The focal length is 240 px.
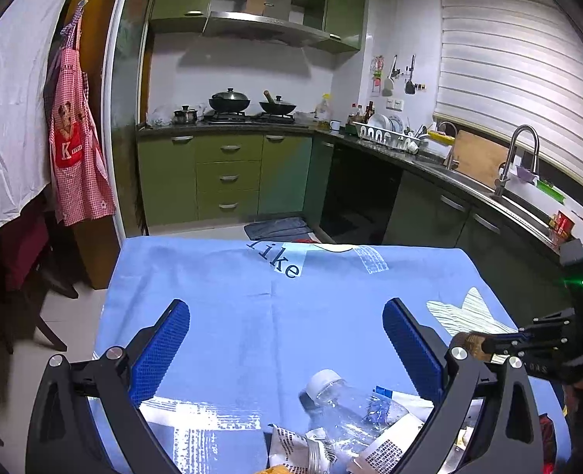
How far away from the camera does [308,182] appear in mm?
1928

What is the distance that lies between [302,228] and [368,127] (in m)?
0.97

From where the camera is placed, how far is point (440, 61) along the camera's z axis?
45.65 inches

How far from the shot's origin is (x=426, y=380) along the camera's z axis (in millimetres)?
64

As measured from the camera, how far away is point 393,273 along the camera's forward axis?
1.197 ft

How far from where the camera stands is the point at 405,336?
0.09 metres

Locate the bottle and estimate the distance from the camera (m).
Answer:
[346, 405], 0.185 m

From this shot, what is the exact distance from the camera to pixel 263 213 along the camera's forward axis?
195.0 cm

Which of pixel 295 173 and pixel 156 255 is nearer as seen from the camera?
pixel 156 255

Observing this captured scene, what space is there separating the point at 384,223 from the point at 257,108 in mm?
1547

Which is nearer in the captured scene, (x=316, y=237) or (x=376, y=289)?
(x=376, y=289)

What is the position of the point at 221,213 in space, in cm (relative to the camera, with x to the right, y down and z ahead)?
(-53.8, -18.0, 178.5)

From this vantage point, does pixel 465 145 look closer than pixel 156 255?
No

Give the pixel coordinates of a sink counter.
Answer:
(480, 190)

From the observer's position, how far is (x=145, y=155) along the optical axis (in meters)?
1.31

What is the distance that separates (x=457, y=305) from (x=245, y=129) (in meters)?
1.60

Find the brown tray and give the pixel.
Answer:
(467, 340)

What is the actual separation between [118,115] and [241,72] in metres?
1.29

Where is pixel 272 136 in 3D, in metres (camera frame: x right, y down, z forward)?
(-0.133, -0.732, 1.634)

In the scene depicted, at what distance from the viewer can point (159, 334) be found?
0.08 metres
